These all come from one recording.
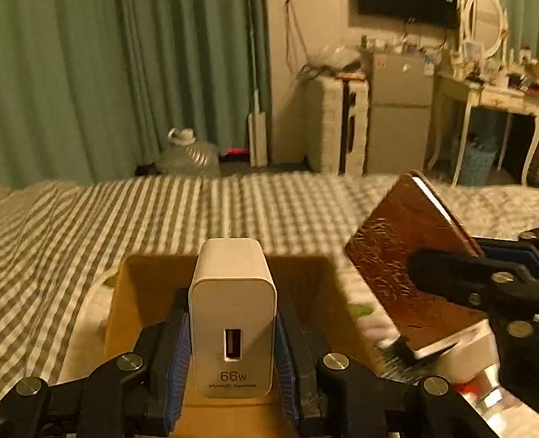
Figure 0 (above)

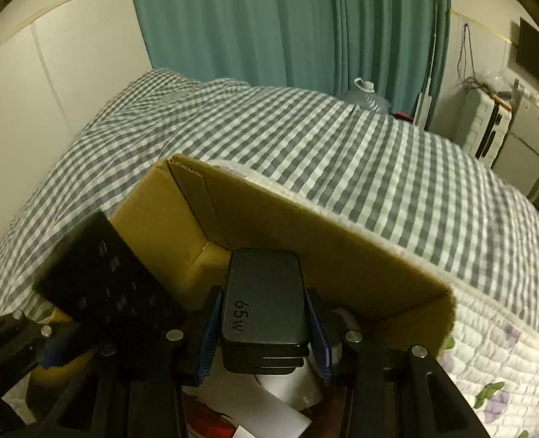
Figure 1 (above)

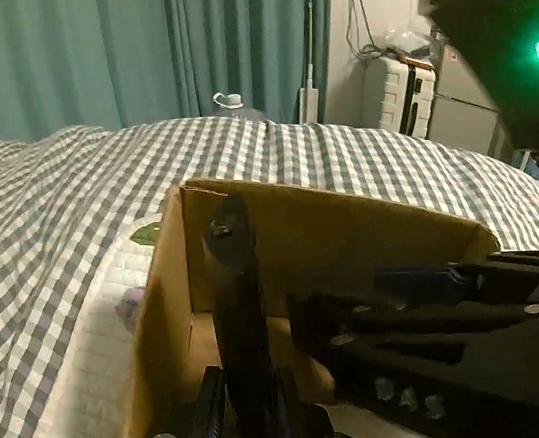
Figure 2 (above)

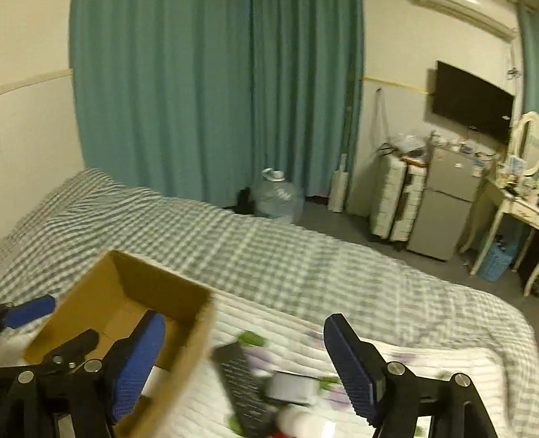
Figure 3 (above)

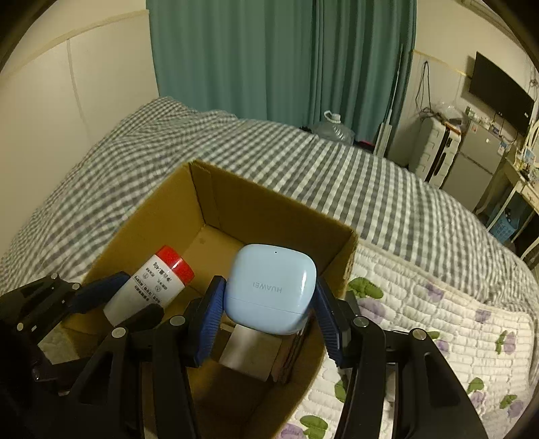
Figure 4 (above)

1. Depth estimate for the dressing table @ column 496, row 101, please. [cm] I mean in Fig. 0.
160 centimeters
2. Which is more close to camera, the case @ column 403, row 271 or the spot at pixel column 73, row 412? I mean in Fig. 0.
the spot at pixel column 73, row 412
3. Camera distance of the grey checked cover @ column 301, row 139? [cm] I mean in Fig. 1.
28 centimeters
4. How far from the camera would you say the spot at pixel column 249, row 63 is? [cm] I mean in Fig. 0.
199 centimeters
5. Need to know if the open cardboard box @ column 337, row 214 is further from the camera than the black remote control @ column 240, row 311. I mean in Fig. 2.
yes
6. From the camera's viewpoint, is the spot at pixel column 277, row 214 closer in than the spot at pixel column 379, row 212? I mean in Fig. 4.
yes
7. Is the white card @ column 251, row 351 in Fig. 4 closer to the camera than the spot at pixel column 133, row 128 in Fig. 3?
yes
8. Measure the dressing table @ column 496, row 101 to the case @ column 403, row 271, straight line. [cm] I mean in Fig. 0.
209 centimeters
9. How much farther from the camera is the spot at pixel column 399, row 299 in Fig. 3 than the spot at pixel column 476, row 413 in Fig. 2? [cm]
35 centimeters
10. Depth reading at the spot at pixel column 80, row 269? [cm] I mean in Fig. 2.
23 centimeters
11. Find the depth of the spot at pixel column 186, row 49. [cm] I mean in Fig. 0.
187 centimeters
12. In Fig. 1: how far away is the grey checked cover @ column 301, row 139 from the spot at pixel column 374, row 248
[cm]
22 centimeters
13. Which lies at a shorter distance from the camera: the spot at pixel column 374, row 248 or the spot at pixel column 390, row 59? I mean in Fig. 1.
the spot at pixel column 374, row 248
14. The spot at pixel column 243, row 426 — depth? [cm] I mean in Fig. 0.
26 centimeters
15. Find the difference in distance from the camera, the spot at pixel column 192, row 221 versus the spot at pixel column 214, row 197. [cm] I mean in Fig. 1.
4 centimeters
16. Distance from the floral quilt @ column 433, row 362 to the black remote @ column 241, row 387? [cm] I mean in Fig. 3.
29 centimeters
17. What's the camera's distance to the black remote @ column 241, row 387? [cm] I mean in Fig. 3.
28 centimeters
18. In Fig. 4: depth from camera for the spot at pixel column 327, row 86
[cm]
163 centimeters
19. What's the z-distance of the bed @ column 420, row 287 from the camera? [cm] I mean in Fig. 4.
20 centimeters
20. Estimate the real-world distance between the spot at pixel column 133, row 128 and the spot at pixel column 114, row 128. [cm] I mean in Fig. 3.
13 centimeters
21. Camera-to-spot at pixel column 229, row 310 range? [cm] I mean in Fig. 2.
9 centimeters
